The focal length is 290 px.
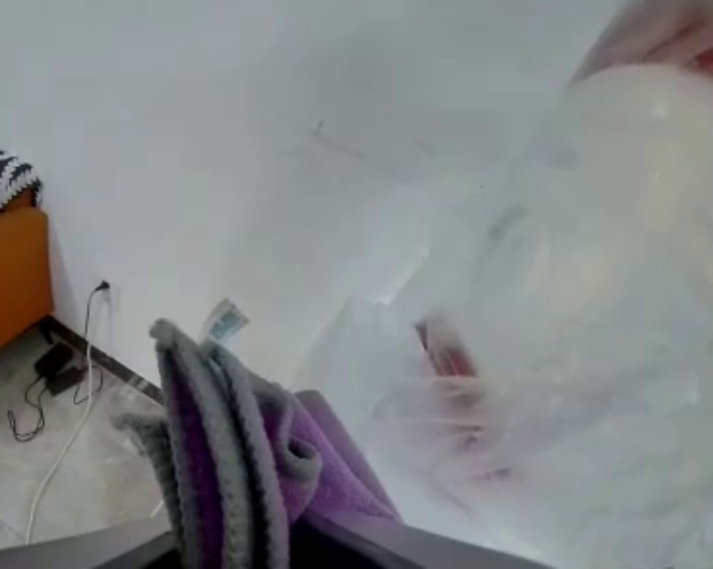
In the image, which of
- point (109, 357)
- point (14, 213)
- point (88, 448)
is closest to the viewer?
point (14, 213)

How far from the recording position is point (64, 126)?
17.15 inches

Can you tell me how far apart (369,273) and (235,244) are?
0.860 ft

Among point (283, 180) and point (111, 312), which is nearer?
point (283, 180)

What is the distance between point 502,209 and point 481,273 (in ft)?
0.366

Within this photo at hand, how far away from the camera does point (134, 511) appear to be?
0.455m

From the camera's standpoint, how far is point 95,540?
36mm

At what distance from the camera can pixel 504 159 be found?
1.514 ft

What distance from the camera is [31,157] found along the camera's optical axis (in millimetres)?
450

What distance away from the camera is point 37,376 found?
52.5 cm

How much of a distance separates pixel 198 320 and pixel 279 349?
20.8 cm

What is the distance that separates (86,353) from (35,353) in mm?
184

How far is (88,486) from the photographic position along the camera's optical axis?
1.379 ft

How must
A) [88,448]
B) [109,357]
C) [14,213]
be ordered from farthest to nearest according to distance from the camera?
[109,357] > [88,448] > [14,213]

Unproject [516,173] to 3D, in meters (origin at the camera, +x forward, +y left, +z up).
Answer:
(0.467, -0.254, 0.179)

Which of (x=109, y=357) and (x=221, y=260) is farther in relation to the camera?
(x=109, y=357)

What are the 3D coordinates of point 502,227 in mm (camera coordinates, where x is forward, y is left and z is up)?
(499, -242, 99)

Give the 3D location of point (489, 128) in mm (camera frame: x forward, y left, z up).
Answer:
(447, -208, 239)

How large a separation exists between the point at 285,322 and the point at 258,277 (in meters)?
0.112

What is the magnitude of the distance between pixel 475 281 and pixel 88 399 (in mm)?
1063

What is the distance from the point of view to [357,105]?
45.2cm

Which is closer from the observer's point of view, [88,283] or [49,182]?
[49,182]

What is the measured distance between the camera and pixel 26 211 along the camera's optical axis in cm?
45.6
